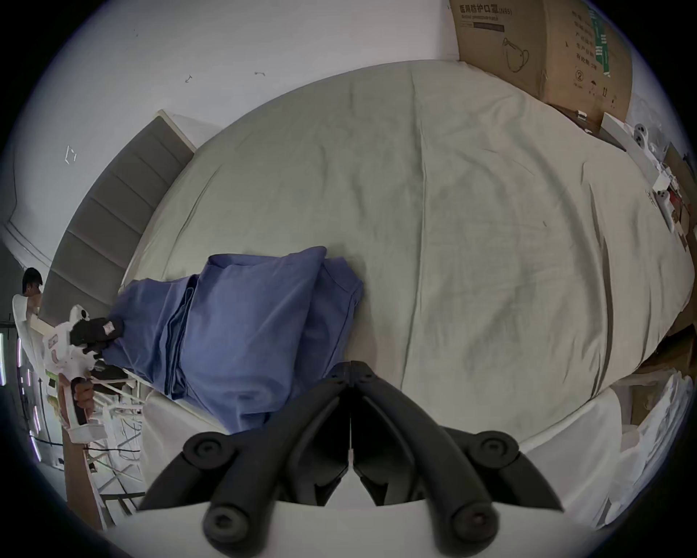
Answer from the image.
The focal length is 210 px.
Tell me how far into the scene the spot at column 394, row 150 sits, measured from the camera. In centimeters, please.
The depth is 24.5 cm.
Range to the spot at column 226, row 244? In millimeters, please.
I'd say 271 mm.
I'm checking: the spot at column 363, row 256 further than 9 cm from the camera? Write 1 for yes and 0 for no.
1
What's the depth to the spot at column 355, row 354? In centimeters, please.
Approximately 15.7 cm.
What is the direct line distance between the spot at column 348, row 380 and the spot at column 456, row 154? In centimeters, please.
Just about 27.9 cm.
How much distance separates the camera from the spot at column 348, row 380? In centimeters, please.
About 8.5 cm.
